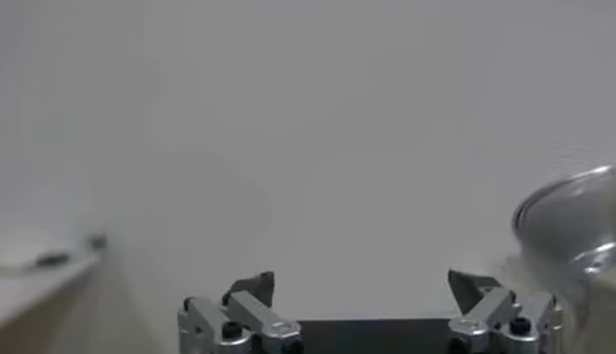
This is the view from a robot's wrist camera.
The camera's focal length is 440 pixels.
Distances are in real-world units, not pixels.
Query: Please give distance of point (x=286, y=7) from point (x=349, y=209). Round it. Tell me briefly.
Result: Estimated: 0.28 metres.
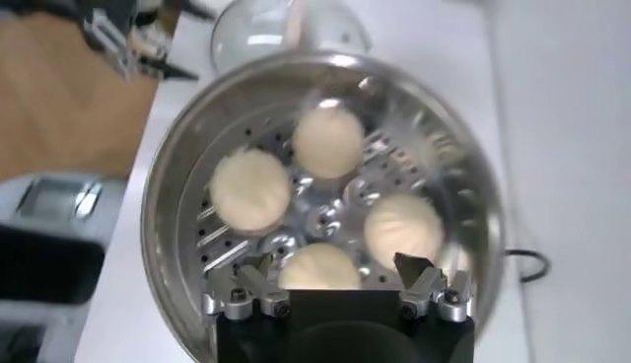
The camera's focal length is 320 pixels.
Query: Please give distance of point (x=585, y=318) from point (x=552, y=27). Round it. Tell me briefly.
Result: Estimated: 0.44 metres.
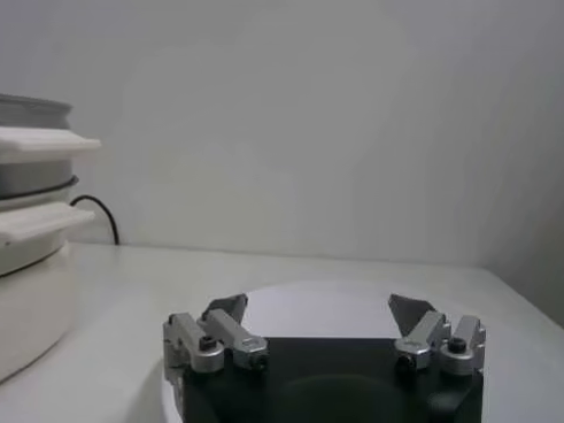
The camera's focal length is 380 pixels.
Query: Please give distance of point (x=55, y=195) from point (x=261, y=23). Round it. Tell me briefly.
Result: Estimated: 0.41 metres.
